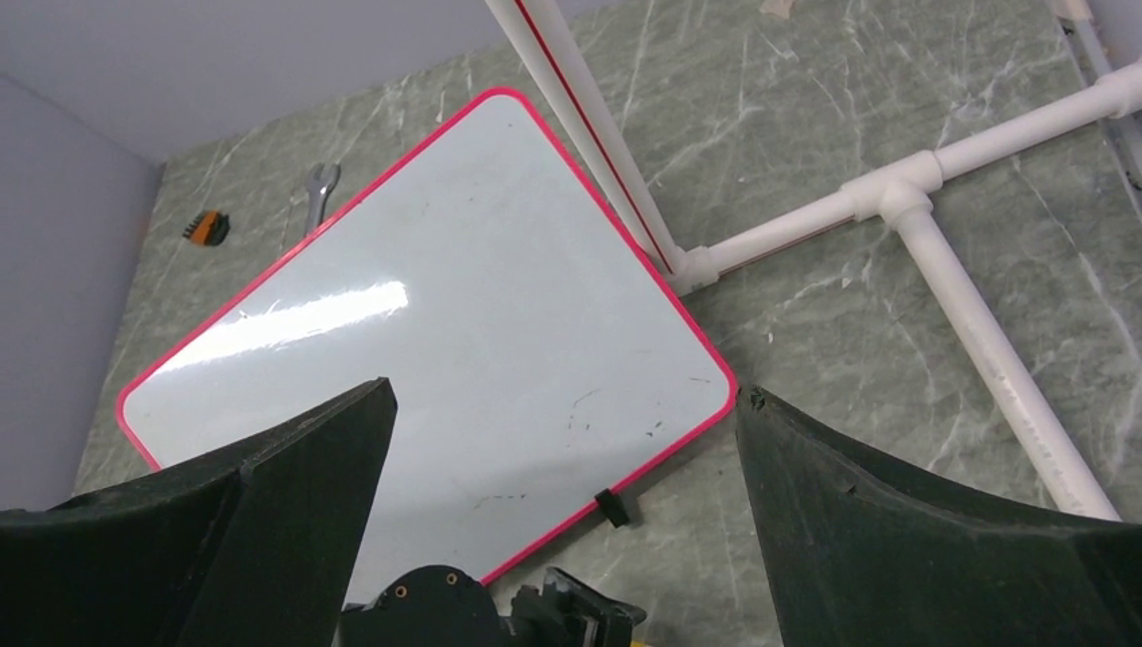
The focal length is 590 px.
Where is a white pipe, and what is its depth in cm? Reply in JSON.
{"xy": [581, 108], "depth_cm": 28.5}
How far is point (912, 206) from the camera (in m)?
0.441
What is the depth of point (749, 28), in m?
0.587
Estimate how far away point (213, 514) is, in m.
0.078
